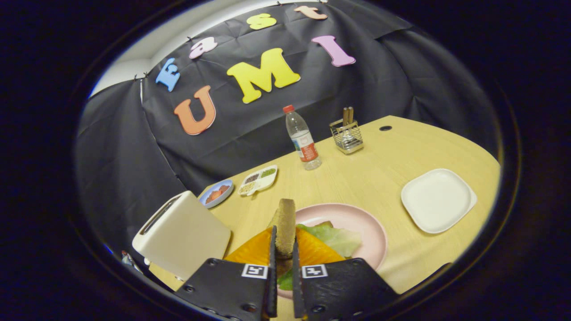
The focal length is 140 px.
the point at <280, 241> camera range - 99 mm
pale wooden desk pixel - <379, 178>
cream boxy toaster visible - Y
line length the point at <242, 112> to the point at <336, 107> - 534 mm
round pink plate pixel - <366, 227>
